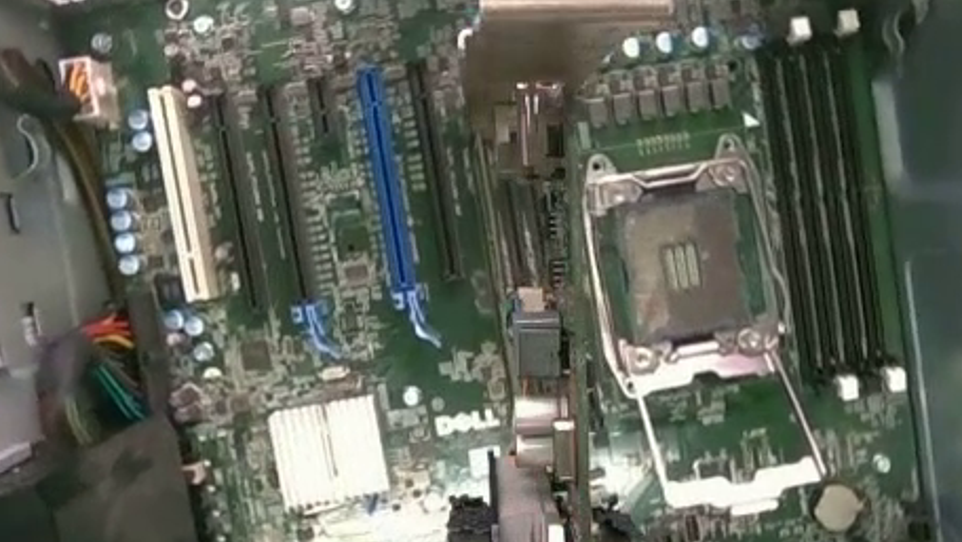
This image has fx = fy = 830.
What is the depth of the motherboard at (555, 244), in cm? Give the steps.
True size: about 30.7 cm
Endpoints: (156, 301), (883, 199)
Apparent size = sqrt((883 - 156)^2 + (301 - 199)^2) = 734 px
Depth = focal length * true size / apparent size = 830 * 30.7 / 734 = 34.7 cm
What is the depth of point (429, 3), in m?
0.34
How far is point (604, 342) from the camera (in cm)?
35.0
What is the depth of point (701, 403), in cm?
35.4
